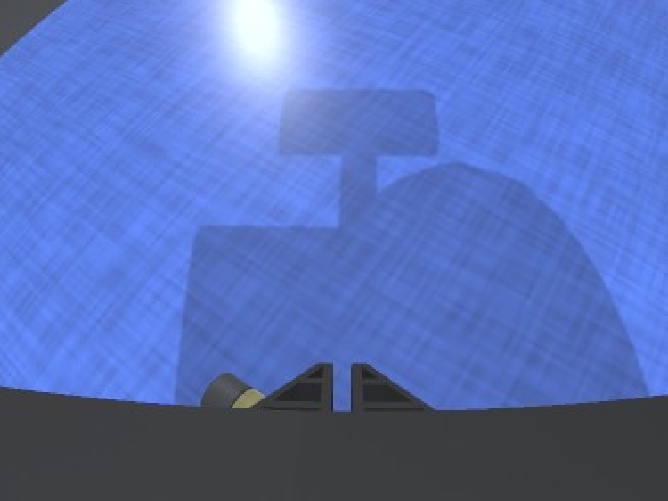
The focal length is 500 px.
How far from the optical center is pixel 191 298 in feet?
0.664

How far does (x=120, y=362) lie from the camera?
0.191 m

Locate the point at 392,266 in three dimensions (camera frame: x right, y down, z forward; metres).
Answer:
(0.024, 0.006, 0.202)

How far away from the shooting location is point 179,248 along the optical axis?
0.215m

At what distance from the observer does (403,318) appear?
0.625ft

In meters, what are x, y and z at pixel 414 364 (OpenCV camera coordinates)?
(0.030, 0.042, 0.181)

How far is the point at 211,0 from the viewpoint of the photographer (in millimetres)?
312

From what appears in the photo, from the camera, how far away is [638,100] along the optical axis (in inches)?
9.41

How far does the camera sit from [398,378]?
0.179 meters

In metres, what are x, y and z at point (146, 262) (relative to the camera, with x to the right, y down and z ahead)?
(-0.083, 0.005, 0.213)

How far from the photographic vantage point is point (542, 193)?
21.3 centimetres

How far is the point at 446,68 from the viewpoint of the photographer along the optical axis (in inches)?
10.11
